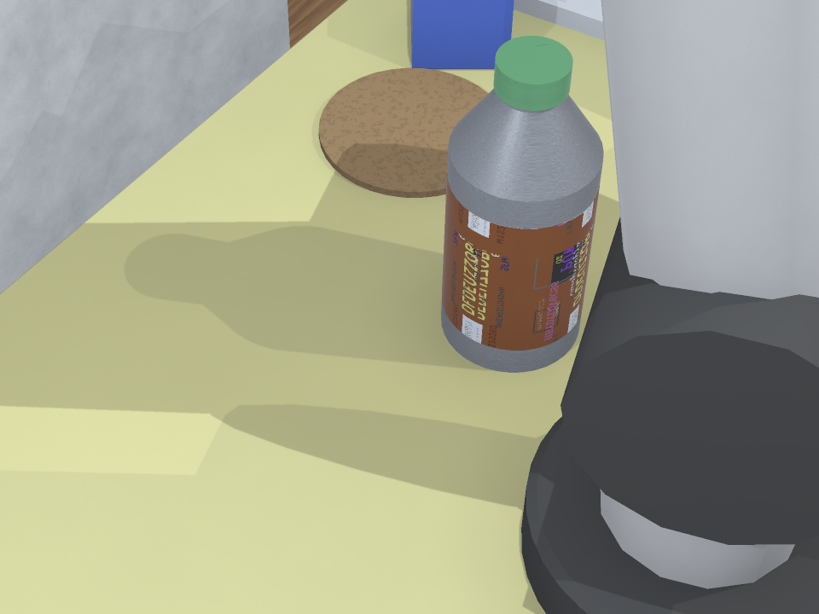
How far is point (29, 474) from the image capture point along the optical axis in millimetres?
646

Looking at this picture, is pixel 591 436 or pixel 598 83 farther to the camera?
pixel 598 83

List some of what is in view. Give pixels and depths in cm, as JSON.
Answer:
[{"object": "coaster", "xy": [396, 130], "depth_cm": 79.0}]

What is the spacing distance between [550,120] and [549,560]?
16.9cm

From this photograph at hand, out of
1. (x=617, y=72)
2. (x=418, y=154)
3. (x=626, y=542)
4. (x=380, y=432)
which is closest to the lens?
(x=617, y=72)

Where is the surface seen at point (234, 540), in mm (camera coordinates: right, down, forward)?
(-71, 94, 625)

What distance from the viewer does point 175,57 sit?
4.282 ft

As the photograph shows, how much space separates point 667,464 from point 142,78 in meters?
0.868

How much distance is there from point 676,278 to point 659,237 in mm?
16

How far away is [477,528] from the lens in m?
0.630

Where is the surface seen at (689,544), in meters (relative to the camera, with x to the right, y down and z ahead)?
(0.100, 0.085, 0.555)

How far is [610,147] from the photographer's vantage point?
79.0cm

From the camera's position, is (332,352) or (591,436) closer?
(591,436)

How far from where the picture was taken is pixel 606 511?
1.925ft

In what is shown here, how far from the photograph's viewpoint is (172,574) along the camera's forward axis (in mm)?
614

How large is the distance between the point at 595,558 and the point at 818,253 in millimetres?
175

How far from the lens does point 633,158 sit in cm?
45.2

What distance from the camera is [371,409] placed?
67.1 centimetres
